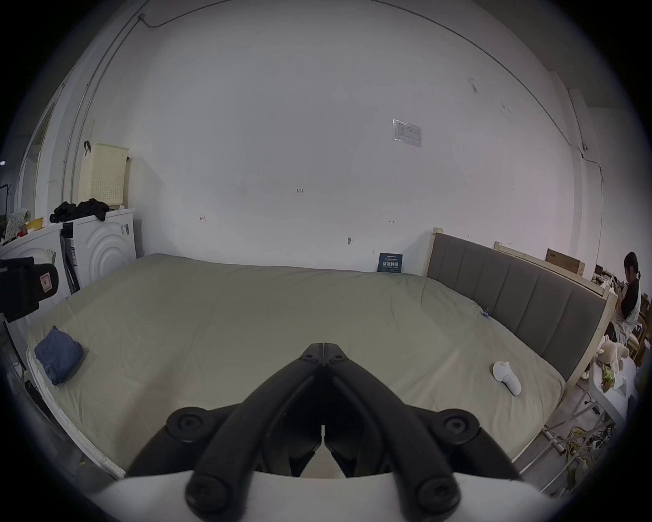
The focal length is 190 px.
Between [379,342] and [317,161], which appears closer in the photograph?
[379,342]

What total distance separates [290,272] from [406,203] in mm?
883

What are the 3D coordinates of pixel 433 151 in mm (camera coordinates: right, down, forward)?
(769, -792, 1106)

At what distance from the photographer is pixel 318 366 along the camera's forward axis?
80 millimetres

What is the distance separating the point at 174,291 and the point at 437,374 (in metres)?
0.98

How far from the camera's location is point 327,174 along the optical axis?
3.635 feet

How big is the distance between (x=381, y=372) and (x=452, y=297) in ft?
2.16

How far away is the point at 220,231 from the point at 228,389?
1.06 metres

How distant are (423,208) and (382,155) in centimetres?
46.1

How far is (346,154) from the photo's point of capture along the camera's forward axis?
3.553 ft

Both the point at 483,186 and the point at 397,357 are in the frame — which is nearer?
the point at 397,357

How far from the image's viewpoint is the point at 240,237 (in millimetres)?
1159

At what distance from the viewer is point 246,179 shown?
3.503ft

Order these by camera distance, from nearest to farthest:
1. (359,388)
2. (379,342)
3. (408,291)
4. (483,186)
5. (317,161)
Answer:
(359,388) < (379,342) < (408,291) < (317,161) < (483,186)

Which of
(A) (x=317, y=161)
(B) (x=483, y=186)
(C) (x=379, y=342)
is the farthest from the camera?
(B) (x=483, y=186)

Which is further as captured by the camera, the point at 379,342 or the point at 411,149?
the point at 411,149

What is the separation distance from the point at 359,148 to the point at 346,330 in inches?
41.95

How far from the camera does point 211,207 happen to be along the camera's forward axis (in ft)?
3.57

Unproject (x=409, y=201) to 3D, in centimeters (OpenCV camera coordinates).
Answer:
(56.7, -41.1, 119.4)

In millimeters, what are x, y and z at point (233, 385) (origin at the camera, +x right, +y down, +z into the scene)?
(-201, 269, 333)

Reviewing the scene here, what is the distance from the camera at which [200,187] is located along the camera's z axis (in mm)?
1045

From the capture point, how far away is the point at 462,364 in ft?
1.39

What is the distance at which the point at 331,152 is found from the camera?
1072 millimetres
